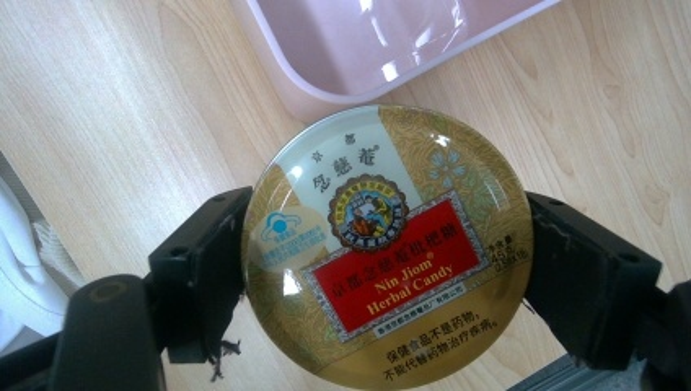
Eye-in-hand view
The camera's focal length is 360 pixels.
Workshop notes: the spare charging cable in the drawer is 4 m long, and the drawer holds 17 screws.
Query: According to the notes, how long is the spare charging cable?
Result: The spare charging cable is 4 m long.
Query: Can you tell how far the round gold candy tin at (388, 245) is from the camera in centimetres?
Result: Depth: 7.7 cm.
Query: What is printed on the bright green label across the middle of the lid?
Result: The label is red, not green, and it reads "Nin Jiom Herbal Candy" along with Chinese characters.
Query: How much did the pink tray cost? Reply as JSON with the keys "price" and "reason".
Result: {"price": null, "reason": "The photo can't show what it cost."}
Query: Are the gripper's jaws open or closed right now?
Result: Open, around the round container
